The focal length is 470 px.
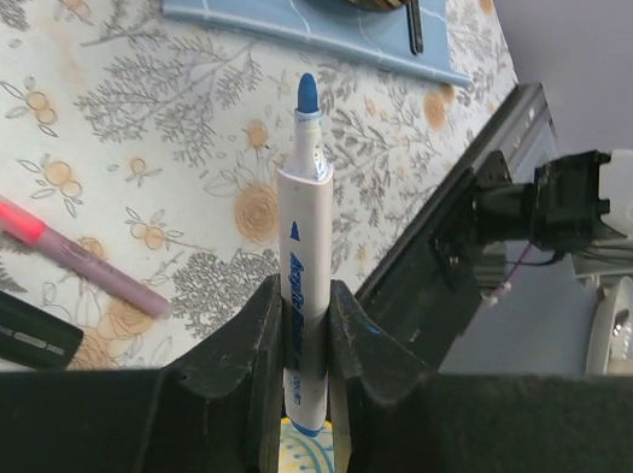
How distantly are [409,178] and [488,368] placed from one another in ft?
0.842

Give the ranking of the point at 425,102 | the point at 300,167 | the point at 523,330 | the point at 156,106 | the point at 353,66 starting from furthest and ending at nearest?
the point at 523,330 → the point at 425,102 → the point at 353,66 → the point at 156,106 → the point at 300,167

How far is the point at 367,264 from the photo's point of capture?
0.403 metres

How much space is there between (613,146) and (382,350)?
0.762 meters

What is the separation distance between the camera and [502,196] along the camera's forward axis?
50.1 centimetres

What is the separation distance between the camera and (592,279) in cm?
83.6

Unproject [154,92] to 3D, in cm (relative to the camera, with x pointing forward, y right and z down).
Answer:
(27.4, -9.5, -8.5)

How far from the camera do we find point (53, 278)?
9.15 inches

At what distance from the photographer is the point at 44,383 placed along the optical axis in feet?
0.109

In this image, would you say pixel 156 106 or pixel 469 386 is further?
pixel 156 106

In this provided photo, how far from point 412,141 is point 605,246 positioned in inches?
19.58

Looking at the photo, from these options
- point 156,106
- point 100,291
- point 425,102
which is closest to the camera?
point 100,291

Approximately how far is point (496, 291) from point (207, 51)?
429 mm

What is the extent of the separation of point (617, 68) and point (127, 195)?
0.662 metres

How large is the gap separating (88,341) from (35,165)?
0.093 meters

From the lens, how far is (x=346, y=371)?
0.254 ft

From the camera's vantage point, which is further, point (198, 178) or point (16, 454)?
point (198, 178)

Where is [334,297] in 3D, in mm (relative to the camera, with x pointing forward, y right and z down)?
(120, 5, 15)

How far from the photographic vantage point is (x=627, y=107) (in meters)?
0.655

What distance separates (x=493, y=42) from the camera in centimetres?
60.4

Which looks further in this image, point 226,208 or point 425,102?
point 425,102

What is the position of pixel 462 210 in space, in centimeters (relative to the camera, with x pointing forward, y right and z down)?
(50.8, 15.6, -2.9)

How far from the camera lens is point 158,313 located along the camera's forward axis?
26.6 cm
